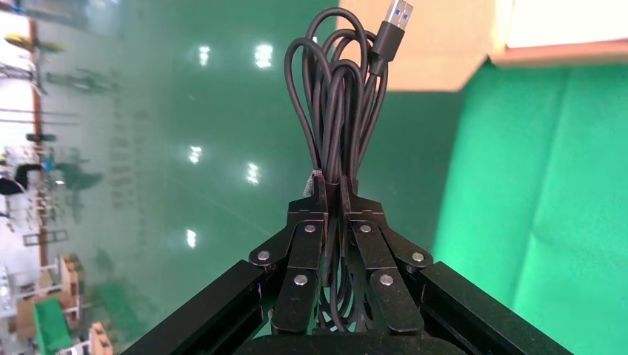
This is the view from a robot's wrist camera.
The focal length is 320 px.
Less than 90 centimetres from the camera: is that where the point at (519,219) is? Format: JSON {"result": true}
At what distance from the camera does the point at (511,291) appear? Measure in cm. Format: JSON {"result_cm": 41.3}
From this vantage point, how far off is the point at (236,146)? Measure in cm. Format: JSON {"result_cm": 77.9}
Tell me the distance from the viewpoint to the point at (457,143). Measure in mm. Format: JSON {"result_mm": 435}
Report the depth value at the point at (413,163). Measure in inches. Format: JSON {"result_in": 18.8}
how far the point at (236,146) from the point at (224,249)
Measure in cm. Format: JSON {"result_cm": 29.6}
